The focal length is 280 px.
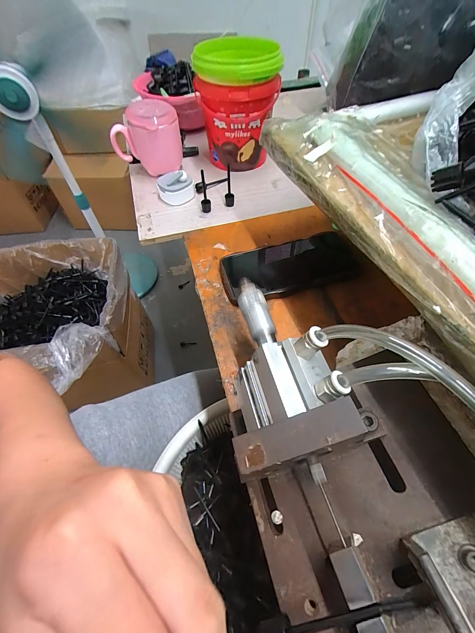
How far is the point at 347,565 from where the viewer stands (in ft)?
0.480

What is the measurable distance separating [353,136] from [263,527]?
12.51 inches

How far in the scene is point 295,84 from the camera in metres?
0.799

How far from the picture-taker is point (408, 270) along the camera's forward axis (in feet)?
0.544

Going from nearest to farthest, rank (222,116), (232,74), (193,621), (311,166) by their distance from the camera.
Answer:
(193,621) < (311,166) < (232,74) < (222,116)

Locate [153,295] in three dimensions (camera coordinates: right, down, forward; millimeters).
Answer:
(-387, -96, 1272)

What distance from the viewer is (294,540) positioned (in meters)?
0.182

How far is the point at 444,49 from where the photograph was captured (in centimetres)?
29.0

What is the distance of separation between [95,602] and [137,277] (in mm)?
1347

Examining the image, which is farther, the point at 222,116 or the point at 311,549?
the point at 222,116

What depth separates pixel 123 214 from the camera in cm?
128.5

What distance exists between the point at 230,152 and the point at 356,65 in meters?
0.206

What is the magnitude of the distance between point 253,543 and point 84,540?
32.7 cm

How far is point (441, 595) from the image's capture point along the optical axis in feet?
0.388

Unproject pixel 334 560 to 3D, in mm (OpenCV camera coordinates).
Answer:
(52, 131, 149)

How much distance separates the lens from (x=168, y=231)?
1.346 feet

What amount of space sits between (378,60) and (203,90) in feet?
0.823

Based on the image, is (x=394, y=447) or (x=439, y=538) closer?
(x=439, y=538)

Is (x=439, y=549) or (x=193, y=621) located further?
(x=439, y=549)

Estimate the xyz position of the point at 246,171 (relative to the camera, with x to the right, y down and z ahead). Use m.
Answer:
(0.016, -0.267, 0.508)

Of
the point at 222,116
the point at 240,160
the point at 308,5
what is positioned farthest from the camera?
the point at 308,5

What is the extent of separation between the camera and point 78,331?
624 millimetres

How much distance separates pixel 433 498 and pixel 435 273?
137mm
